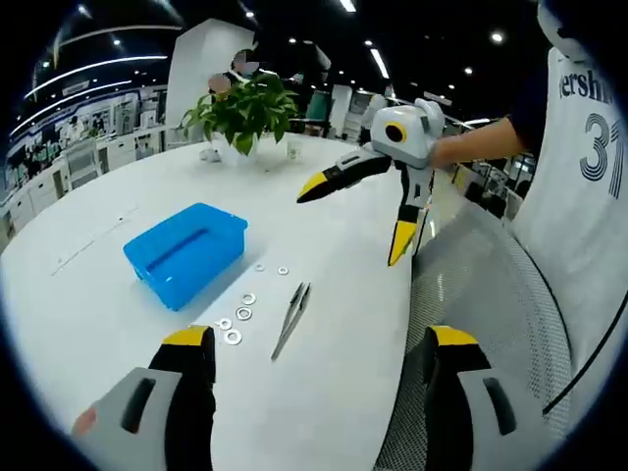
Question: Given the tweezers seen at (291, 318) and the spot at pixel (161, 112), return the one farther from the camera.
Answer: the spot at pixel (161, 112)

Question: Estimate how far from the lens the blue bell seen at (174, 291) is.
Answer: no blue bell in this image

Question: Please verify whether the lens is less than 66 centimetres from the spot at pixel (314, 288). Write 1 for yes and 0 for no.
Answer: 1

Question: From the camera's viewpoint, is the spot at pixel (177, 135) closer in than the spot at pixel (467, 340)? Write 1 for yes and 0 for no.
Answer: 0

